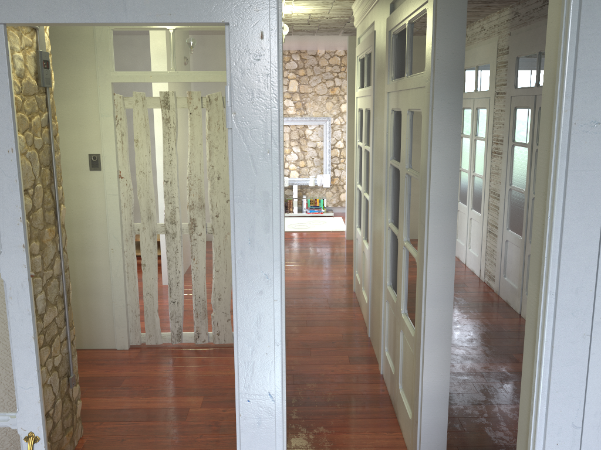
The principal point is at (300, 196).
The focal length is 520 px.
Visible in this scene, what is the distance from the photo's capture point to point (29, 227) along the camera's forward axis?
2.56m

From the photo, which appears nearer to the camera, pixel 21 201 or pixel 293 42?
pixel 21 201

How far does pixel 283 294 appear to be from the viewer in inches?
53.0

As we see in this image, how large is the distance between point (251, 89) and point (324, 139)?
8429mm

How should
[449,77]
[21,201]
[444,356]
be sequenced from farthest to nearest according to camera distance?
[444,356], [449,77], [21,201]

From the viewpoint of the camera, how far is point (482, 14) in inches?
226

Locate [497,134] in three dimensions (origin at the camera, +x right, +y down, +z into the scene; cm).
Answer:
(210, -65, 552)

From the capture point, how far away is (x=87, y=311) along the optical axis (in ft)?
14.1

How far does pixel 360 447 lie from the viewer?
307 cm

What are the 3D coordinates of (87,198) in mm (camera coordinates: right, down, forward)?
(-1692, 23, 4132)

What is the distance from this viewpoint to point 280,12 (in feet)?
4.03

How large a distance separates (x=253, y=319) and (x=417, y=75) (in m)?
1.89

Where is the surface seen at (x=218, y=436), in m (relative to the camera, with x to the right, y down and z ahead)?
(-0.50, 1.47, 3.18)

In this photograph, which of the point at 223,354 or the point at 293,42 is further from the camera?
the point at 293,42

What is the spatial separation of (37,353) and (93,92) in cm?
304

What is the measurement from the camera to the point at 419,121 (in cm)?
760

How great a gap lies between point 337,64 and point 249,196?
8.54 metres

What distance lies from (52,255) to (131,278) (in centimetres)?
151

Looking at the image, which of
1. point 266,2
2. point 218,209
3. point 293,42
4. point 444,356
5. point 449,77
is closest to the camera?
point 266,2

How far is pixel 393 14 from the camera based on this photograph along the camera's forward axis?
332cm

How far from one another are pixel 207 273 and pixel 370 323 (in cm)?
250

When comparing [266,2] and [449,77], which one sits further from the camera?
[449,77]

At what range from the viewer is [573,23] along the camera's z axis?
1.22 meters
